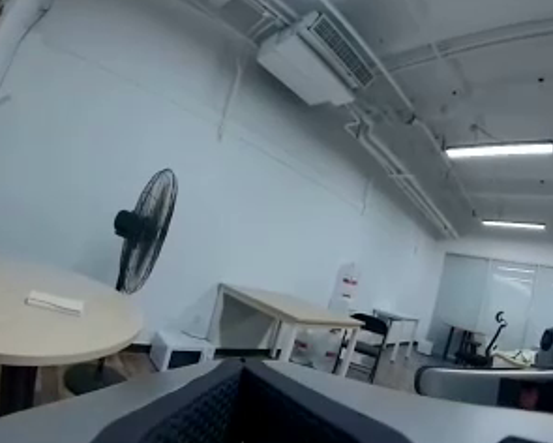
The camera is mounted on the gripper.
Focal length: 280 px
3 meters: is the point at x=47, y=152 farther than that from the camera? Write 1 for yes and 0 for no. 0
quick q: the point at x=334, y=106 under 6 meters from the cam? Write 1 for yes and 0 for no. 1
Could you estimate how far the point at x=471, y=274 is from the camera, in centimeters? 614.9 centimeters
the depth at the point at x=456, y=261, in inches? 253.8 inches
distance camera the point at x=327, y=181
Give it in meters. 3.759 meters
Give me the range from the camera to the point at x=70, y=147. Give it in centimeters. 174.1 centimeters
